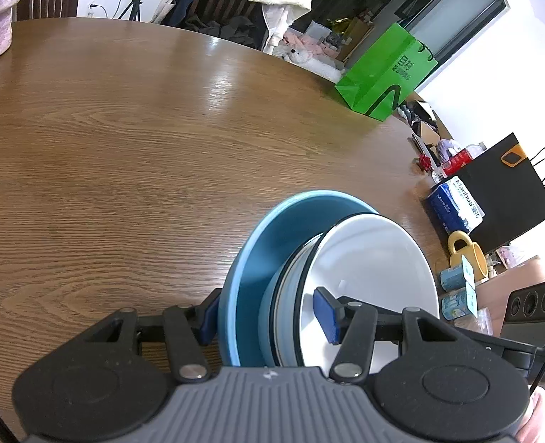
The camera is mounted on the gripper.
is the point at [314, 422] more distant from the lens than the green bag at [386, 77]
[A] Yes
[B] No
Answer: B
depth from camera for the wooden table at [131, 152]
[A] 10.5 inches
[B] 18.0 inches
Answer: A
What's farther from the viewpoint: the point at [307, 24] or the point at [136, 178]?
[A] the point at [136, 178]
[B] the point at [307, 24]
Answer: B
